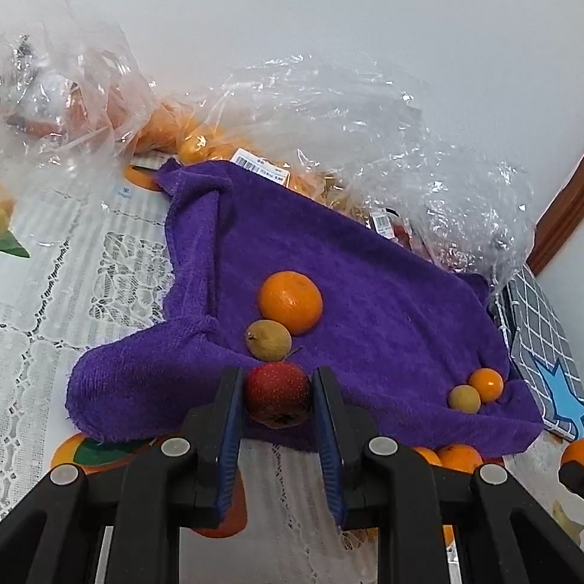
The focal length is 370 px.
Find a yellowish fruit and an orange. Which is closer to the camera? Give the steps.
Yellowish fruit: pixel (268, 339), depth: about 19.4 cm
Orange: pixel (290, 298), depth: about 22.0 cm
Compare the depths: 19.4 < 22.0
Closer to the camera: yellowish fruit
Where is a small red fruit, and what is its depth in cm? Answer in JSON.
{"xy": [277, 387], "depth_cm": 11.0}
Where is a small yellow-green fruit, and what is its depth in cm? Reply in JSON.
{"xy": [463, 398], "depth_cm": 25.1}
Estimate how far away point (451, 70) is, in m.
0.415
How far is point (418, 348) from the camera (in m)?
0.305
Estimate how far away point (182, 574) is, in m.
0.103
